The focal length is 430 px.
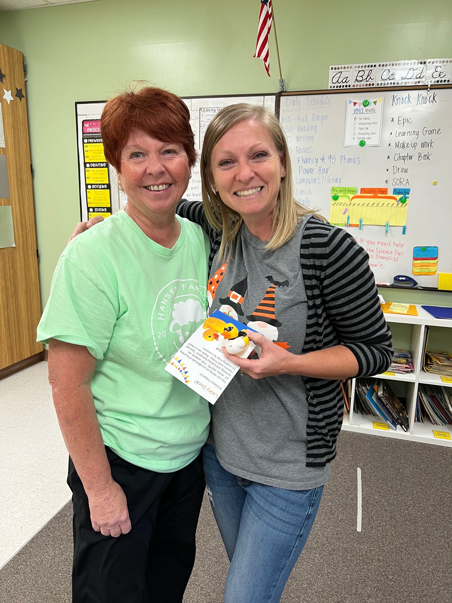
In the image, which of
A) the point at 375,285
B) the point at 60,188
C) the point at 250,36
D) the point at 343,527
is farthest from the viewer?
the point at 60,188

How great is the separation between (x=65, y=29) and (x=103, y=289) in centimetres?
339

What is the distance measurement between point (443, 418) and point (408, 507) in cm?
89

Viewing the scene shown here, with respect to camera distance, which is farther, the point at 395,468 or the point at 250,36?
the point at 250,36

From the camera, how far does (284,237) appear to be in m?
1.04

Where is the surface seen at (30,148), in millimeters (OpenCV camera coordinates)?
(-1678, -1308, 3686)

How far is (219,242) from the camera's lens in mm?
1230

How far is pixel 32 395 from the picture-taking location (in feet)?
10.9

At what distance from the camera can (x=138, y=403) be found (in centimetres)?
105

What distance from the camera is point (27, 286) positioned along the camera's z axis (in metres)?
3.72

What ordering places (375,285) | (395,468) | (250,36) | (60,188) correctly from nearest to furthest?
(375,285) → (395,468) → (250,36) → (60,188)

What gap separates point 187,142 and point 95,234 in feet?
1.12

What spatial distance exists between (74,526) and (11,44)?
391cm

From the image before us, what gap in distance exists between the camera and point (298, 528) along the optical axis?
3.51ft

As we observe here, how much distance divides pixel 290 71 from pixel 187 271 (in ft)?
7.96

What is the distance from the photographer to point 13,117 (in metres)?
3.44

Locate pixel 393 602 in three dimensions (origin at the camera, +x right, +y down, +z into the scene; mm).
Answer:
(653, 1175, 1679)

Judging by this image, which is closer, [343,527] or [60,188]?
[343,527]

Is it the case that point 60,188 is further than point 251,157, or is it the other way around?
point 60,188

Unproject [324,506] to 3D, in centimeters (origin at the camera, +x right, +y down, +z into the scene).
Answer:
(51, 105, 220)

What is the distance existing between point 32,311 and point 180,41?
251 cm

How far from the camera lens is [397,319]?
8.74ft

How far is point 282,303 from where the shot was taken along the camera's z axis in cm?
103
